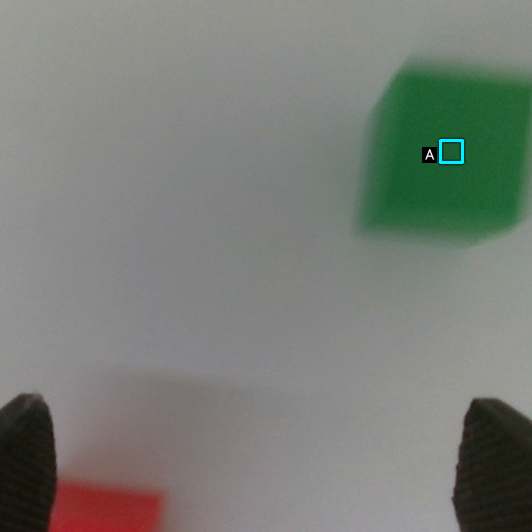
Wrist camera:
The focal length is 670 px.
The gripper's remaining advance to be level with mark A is 13 cm.
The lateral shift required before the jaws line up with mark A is 7 cm to the right.
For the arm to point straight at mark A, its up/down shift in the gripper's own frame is 3 cm up.
